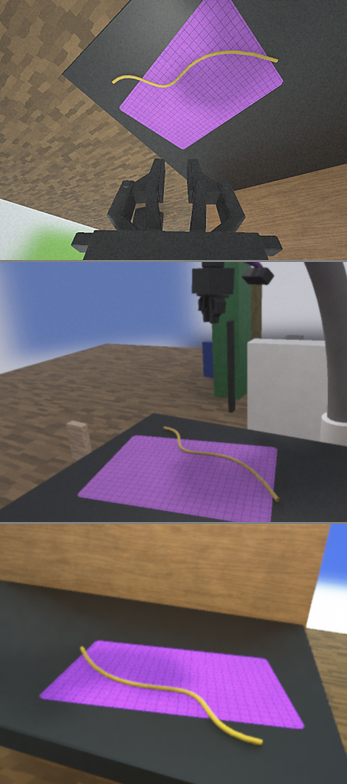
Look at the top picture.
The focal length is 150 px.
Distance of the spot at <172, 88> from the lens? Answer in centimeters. 37.8 cm
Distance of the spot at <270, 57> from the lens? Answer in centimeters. 32.1 cm
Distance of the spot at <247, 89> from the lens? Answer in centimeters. 37.2 cm
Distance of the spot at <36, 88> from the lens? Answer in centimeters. 128.9 cm
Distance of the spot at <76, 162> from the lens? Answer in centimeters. 201.8 cm
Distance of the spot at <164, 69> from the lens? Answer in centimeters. 34.5 cm
